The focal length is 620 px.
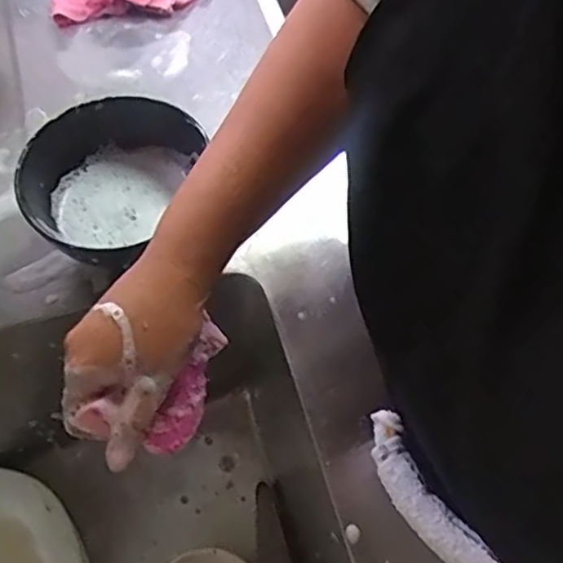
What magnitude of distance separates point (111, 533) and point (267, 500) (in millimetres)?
170

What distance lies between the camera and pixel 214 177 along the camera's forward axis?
37.5 centimetres

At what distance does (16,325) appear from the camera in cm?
48.8

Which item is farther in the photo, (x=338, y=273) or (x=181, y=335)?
(x=338, y=273)

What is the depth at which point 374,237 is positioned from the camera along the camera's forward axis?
0.928 feet

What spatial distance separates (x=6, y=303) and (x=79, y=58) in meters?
0.27

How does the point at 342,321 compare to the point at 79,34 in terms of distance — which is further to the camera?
the point at 79,34

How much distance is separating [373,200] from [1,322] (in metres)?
0.34

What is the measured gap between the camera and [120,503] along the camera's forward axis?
697 millimetres

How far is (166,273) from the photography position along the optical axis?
0.37 m

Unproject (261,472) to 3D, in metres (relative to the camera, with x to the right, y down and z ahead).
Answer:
(-0.023, 0.221, 0.729)

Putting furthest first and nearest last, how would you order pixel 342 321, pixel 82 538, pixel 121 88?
pixel 82 538 > pixel 121 88 > pixel 342 321

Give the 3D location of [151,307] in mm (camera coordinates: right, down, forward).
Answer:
(-77, 15, 371)

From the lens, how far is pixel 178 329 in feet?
1.23

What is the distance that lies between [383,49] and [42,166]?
1.082ft

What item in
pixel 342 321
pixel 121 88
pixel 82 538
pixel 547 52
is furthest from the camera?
pixel 82 538

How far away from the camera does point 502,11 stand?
7.79 inches

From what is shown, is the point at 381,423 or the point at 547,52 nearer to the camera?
the point at 547,52

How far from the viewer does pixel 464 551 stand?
1.143 feet

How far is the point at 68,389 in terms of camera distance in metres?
0.38

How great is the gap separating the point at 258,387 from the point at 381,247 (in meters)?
0.48

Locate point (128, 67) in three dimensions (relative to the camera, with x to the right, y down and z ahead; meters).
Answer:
(-0.152, -0.214, 0.612)

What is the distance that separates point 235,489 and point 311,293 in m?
0.32
